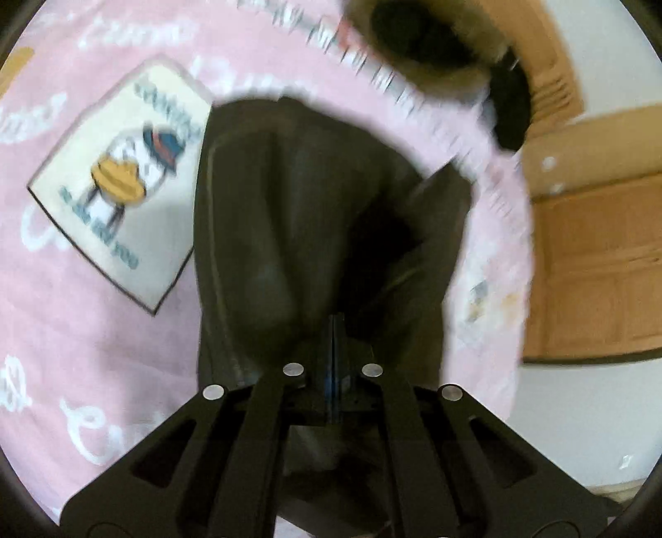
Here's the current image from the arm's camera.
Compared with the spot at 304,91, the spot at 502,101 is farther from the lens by 30.6 centimetres.
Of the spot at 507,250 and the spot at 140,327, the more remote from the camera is the spot at 507,250.
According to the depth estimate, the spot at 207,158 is 16.5 centimetres from the camera.
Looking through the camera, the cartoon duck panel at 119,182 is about 13.6 centimetres away.
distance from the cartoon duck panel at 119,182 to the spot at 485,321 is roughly 61.5 centimetres
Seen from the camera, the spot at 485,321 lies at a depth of 45.8 centimetres.
